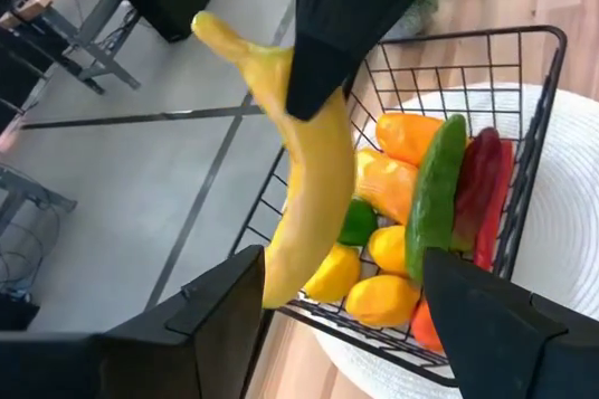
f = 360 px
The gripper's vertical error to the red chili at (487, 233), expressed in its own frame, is 8.8 centimeters down.
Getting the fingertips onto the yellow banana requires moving 1.0 centimeters to the left, 2.1 centimeters up and 9.2 centimeters forward.
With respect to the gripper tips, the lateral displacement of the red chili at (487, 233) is 14.8 centimeters to the right.
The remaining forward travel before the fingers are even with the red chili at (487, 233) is 21.1 centimeters.
